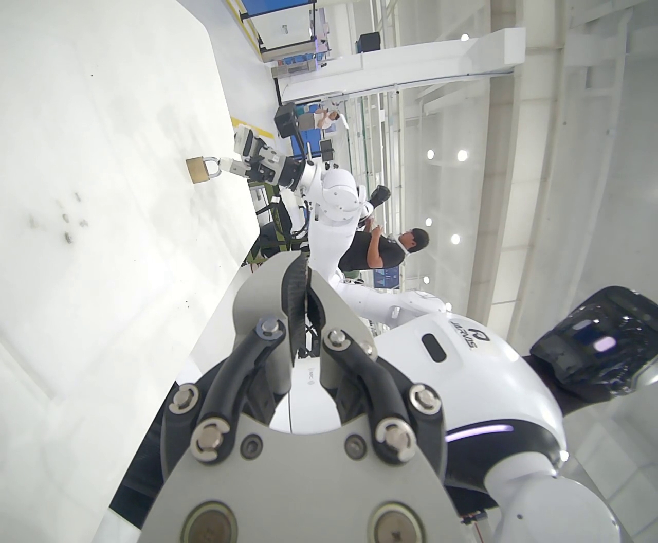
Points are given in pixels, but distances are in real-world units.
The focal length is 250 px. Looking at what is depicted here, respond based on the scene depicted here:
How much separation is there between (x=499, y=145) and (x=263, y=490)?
4.644 metres

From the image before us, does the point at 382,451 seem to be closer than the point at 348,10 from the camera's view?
Yes

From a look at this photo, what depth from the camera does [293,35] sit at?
404.7cm

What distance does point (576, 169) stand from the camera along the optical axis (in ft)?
8.176

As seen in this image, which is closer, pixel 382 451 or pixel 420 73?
pixel 382 451

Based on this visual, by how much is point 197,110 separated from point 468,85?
4.855 meters

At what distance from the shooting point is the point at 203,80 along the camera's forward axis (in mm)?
559

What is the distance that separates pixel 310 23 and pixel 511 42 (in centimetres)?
302.6

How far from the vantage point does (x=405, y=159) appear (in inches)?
206.90

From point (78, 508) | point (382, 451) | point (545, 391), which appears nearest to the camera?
point (382, 451)

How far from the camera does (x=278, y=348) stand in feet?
0.275

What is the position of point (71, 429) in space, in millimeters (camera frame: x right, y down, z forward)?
(-209, 136, 195)

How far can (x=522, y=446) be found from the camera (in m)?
0.308

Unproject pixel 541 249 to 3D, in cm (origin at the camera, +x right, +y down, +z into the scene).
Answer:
(309.7, -33.4, 315.0)

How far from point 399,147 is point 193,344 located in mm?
5962

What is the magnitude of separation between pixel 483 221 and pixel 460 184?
0.815m

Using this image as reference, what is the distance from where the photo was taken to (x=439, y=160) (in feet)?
15.236

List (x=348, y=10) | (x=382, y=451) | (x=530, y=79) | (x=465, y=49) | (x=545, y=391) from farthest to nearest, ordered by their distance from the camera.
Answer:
(x=348, y=10)
(x=465, y=49)
(x=530, y=79)
(x=545, y=391)
(x=382, y=451)

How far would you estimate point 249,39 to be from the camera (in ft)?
12.010

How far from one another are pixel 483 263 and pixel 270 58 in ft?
17.553

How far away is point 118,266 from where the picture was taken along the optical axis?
27.4 centimetres

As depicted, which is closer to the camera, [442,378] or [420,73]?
[442,378]

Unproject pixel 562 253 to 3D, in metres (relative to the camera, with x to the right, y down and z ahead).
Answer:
(3.103, -0.262, 2.851)
